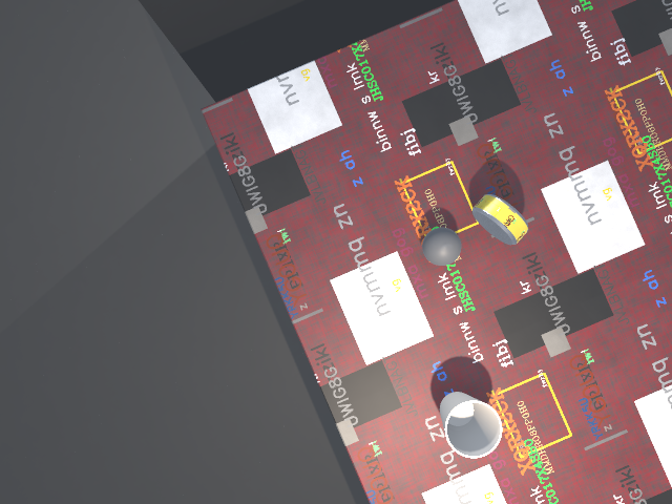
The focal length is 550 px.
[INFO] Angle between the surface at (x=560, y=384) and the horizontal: 0 degrees
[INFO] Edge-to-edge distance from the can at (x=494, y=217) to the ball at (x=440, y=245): 4.1 centimeters
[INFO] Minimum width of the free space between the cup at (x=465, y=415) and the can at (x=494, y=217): 23.8 centimeters
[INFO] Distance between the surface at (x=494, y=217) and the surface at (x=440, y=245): 8.7 centimeters
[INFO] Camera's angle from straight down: 1 degree
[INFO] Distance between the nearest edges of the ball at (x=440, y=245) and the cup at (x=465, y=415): 19.9 centimeters
